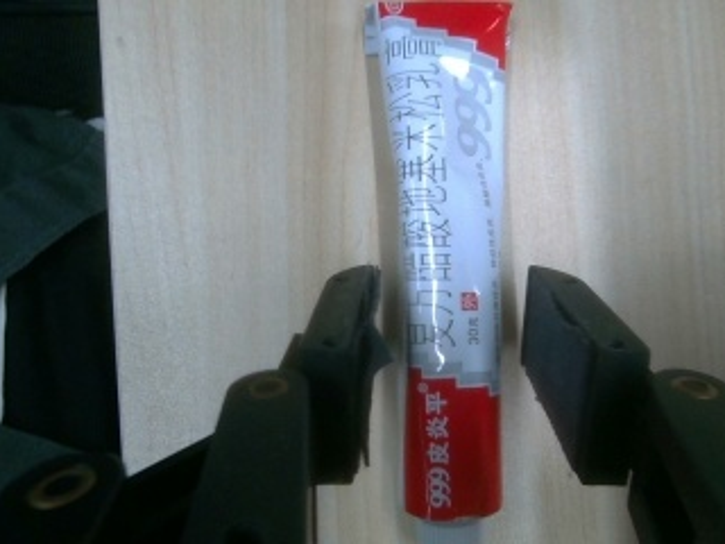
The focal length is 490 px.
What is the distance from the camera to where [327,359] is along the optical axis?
7.0cm

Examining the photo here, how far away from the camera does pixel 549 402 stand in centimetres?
8.1

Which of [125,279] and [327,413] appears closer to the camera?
[327,413]

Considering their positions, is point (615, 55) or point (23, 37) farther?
point (23, 37)

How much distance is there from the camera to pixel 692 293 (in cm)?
11.6

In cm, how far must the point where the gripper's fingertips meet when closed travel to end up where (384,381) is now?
2.3

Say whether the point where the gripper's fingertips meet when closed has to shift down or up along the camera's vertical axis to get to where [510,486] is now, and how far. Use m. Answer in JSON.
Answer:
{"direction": "down", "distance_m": 0.046}

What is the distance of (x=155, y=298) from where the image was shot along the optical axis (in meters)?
0.121

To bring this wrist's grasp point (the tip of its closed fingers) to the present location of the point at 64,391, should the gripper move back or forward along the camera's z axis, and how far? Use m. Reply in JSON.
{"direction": "forward", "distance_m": 0.100}

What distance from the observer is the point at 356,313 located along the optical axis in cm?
8.0

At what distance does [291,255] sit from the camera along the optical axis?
12.0 cm

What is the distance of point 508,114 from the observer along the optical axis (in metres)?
0.119

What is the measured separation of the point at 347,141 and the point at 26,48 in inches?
9.40

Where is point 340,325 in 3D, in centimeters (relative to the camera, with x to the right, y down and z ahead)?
(-0.3, 0.8, 7.6)

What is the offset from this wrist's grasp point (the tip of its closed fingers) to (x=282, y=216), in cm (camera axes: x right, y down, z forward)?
(-3.8, -2.0, 1.0)

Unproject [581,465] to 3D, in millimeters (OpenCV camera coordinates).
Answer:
(33, 29, 71)

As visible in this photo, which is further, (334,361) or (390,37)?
(390,37)

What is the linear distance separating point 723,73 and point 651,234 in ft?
0.148

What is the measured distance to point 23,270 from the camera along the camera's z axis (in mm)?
214

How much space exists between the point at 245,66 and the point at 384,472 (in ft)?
0.341

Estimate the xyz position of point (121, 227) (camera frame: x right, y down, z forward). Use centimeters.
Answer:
(-5.7, -1.0, 12.2)

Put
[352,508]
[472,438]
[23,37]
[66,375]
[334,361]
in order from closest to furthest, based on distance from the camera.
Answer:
[334,361] < [472,438] < [352,508] < [66,375] < [23,37]

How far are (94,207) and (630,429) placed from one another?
22.4cm

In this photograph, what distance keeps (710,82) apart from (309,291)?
113 mm

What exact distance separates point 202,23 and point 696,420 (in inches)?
5.09

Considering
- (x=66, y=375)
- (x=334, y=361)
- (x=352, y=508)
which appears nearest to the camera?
(x=334, y=361)

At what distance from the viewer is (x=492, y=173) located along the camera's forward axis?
10.5 centimetres
